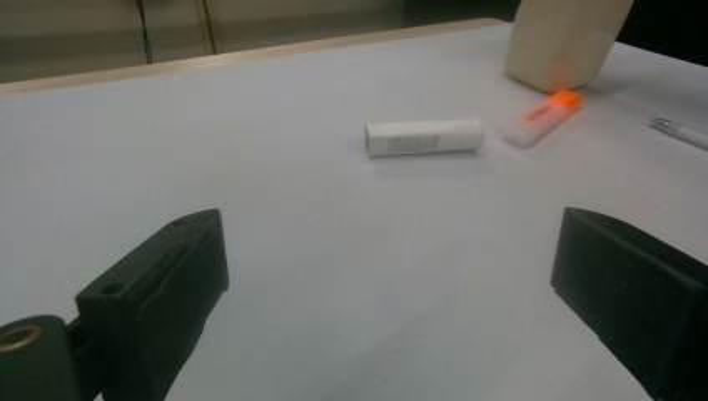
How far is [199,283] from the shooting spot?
7.6 centimetres

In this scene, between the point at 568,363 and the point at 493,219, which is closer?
the point at 568,363

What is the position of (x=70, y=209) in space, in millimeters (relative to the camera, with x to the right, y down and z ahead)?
(-173, 5, 220)

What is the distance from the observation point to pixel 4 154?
258 millimetres

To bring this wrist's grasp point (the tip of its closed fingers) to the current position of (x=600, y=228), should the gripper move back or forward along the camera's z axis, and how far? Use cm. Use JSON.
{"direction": "back", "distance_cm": 3.5}

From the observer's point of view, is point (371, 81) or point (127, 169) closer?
point (127, 169)

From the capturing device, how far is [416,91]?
36.9 centimetres

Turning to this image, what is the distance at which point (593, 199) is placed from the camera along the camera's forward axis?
24.8 centimetres

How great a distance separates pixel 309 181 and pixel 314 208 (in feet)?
0.091

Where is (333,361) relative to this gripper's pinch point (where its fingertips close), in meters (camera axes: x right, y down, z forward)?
(-0.019, 0.062, 0.043)

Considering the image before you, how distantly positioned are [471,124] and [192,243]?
0.789 feet

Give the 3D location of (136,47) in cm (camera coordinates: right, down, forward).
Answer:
(-74.7, -52.4, 122.8)

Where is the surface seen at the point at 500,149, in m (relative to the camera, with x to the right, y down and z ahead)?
(0.117, -0.041, 0.291)

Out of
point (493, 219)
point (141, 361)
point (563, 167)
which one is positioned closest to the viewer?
point (141, 361)

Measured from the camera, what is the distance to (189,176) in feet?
0.815

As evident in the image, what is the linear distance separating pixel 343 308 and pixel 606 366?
12.0cm

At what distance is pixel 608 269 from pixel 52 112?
15.61 inches

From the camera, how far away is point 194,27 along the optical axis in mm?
1319

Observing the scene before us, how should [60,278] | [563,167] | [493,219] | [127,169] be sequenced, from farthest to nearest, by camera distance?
[563,167]
[127,169]
[493,219]
[60,278]

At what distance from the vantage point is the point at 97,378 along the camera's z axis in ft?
0.189

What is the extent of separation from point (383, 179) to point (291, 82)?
18.0 centimetres

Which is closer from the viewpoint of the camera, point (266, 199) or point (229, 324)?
point (229, 324)

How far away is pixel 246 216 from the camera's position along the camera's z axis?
0.724 ft

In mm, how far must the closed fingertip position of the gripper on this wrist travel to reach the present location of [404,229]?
107

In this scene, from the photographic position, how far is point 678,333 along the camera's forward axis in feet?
0.200

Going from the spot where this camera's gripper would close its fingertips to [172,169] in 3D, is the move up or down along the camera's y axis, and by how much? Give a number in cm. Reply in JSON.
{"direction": "up", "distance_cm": 2.9}

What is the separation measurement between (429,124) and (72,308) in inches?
9.51
